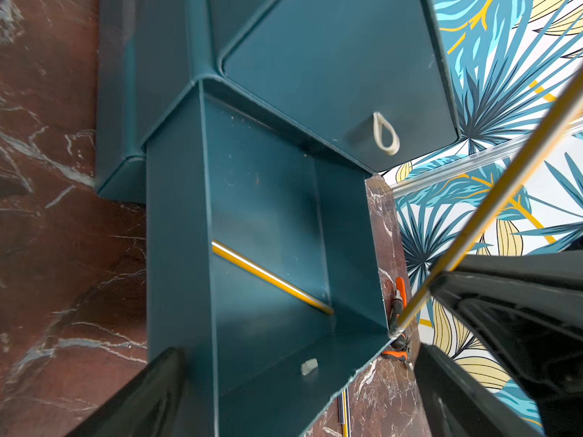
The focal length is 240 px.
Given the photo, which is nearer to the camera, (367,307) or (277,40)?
(277,40)

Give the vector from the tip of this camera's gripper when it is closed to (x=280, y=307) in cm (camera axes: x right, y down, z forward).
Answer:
(-1.3, 1.8, 10.5)

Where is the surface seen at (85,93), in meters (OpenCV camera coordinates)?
(-0.165, -0.094, 0.202)

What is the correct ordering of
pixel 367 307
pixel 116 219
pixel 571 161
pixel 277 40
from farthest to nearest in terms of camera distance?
pixel 571 161 > pixel 367 307 > pixel 116 219 > pixel 277 40

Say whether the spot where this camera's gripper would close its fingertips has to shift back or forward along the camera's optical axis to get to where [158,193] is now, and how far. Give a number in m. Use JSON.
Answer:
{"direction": "forward", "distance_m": 0.031}

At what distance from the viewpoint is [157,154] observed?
13.0cm

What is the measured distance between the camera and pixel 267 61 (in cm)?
9.7

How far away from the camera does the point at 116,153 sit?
0.154 metres

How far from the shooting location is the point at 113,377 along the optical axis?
0.558 ft

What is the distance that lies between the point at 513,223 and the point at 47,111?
0.956 metres

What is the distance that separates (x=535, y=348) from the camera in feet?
0.386

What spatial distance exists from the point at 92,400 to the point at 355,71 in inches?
9.25

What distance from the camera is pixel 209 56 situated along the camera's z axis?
100 mm

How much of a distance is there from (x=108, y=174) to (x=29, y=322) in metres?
0.091

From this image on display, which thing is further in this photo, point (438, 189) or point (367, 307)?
point (438, 189)

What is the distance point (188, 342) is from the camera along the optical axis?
10.0 centimetres

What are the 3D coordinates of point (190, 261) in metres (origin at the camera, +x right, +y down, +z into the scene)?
(-0.042, 0.017, 0.104)

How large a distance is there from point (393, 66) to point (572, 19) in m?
0.672

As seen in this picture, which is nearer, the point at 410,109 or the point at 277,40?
the point at 277,40

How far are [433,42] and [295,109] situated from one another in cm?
6.6

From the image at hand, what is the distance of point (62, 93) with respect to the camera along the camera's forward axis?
0.189 metres

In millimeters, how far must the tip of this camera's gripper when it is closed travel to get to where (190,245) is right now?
62

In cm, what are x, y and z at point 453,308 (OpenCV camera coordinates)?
(8.3, 4.3, 12.1)

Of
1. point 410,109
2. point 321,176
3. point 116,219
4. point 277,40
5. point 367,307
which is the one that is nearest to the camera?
point 277,40

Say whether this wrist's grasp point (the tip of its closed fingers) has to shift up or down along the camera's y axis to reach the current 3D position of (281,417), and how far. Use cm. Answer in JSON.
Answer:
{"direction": "down", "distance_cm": 3.8}

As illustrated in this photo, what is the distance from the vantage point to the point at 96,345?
0.168 meters

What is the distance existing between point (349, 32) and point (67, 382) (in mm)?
232
